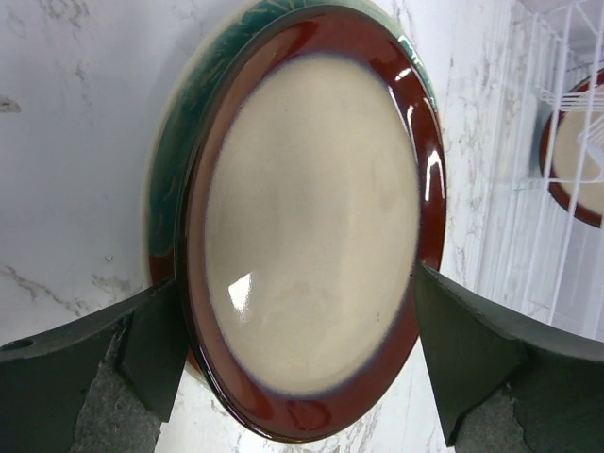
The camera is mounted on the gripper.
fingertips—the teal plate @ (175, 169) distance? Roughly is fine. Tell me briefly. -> Something like 0.06 m.
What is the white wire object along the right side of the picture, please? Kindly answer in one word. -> Rack
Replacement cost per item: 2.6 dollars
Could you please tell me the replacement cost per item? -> 2.6 dollars
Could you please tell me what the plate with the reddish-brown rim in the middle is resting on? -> It is resting on another plate with a green rim.
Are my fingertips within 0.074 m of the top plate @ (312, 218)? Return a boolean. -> True
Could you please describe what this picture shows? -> A gripper's dark fingers are around a cream plate with a reddish-brown rim, stacked over a green-rimmed one on a white marbled surface, with a white wire rack to the right.
